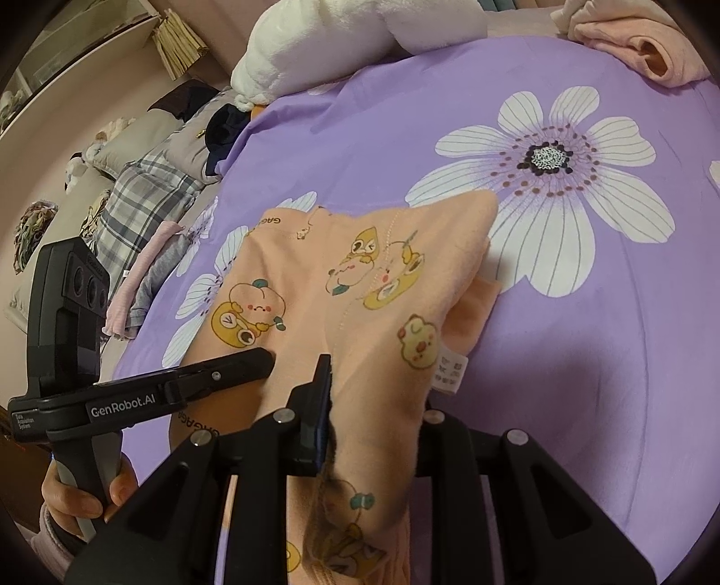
Prompt: Give an estimate of the distance between pixel column 154, row 264 and pixel column 243, row 332. (Unit: millimeters)
Response: 418

Prompt: camera to pixel column 266, row 132 distance pls
(Unit: millimeters)
Response: 419

Prompt: Quick one: depth of pixel column 154, row 264? (Unit: millimeters)
Response: 422

